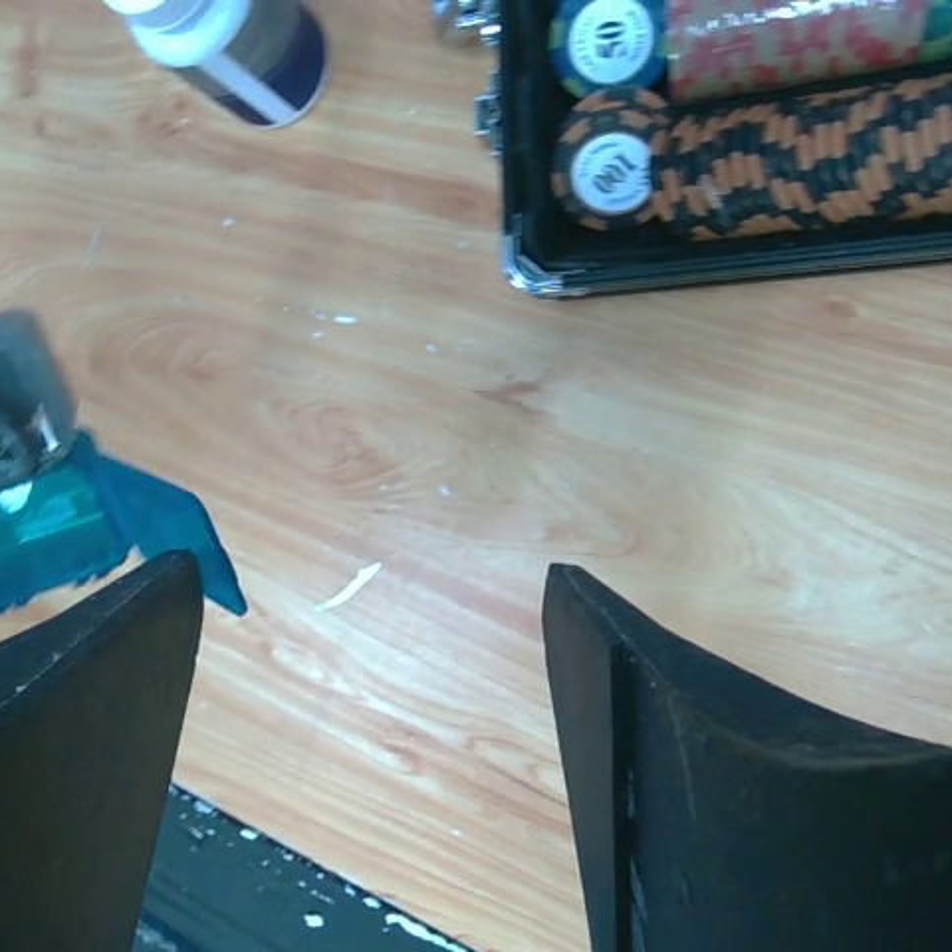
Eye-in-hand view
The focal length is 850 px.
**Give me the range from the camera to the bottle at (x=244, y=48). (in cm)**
29.5

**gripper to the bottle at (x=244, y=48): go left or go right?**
left

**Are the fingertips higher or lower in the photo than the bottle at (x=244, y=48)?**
lower

